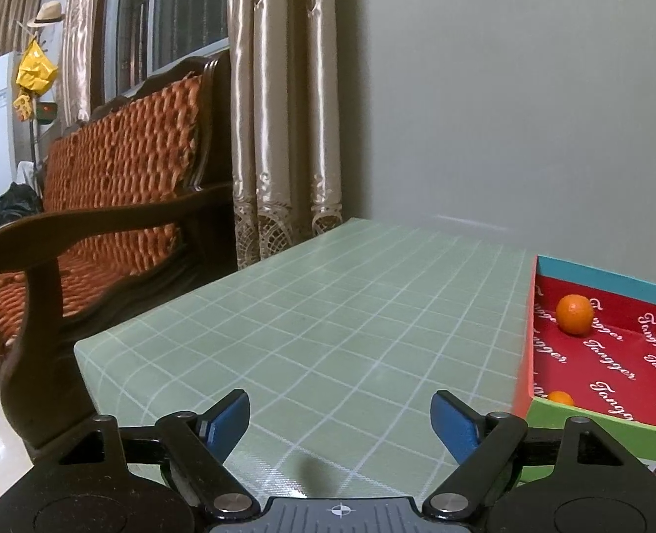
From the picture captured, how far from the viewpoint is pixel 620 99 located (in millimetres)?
407

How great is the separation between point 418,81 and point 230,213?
46.6 centimetres

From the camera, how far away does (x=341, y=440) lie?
0.625ft

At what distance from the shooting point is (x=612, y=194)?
461 millimetres

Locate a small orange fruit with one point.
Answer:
[560,398]

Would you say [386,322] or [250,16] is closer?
[386,322]

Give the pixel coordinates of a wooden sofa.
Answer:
[109,203]

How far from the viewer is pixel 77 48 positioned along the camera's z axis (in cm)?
129.8

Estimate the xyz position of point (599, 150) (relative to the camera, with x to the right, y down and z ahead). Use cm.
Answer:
(43.2, -20.3, 45.6)

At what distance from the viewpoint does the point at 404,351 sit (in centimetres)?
27.8

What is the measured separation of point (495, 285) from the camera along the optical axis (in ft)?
1.302

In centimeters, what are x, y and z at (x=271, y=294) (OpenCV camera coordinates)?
(-5.9, 2.9, 38.1)

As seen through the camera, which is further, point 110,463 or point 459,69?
point 459,69

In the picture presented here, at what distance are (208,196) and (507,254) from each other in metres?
0.559

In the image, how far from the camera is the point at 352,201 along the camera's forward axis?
30.05 inches

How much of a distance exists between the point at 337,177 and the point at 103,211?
42.9cm

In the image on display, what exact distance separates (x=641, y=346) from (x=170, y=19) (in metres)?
1.695

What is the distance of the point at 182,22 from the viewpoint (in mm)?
1194

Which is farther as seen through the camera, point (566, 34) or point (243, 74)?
point (243, 74)
